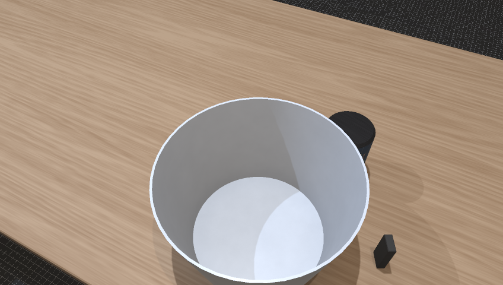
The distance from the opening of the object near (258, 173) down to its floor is 15.5 cm.
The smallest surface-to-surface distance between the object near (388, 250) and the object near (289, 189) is 5.9 cm.
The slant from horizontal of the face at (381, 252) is 90°.
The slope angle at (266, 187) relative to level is 0°.
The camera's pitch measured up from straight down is 39°.
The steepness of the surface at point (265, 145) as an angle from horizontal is 80°.
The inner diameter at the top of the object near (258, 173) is 25.2 cm.
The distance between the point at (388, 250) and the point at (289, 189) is 18.2 cm.
